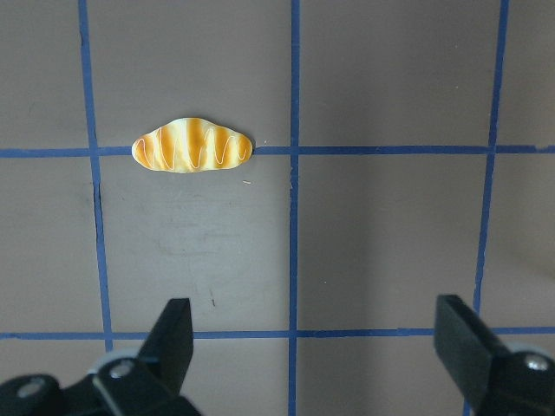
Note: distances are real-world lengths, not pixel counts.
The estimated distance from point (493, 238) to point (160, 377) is 49.7cm.
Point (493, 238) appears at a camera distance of 50.8cm.
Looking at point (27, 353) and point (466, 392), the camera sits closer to point (466, 392).
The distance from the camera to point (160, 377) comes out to 10.9cm.
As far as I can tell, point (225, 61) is 46.3cm from the camera.
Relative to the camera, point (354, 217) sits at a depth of 50.0cm.
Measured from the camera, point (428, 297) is 52.2cm away.
